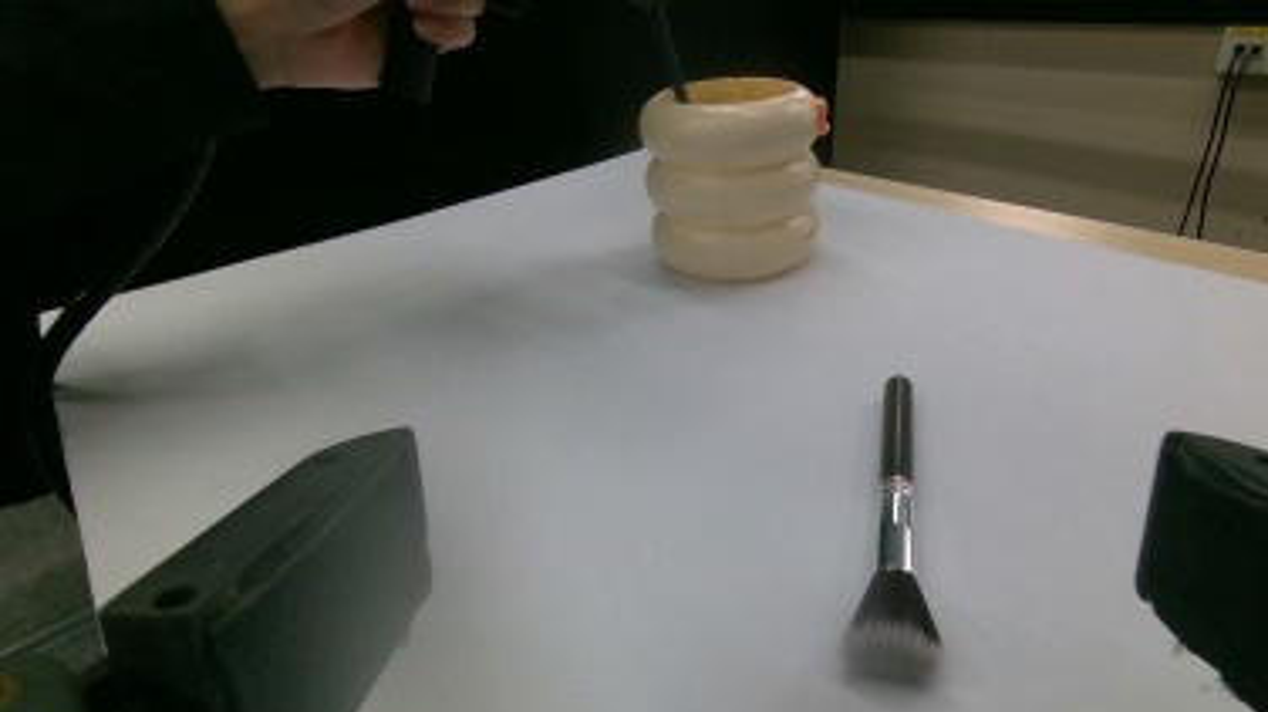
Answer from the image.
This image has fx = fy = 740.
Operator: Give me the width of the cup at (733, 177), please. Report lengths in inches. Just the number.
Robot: 3.9
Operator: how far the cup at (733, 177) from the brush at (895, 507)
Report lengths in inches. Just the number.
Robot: 8.8
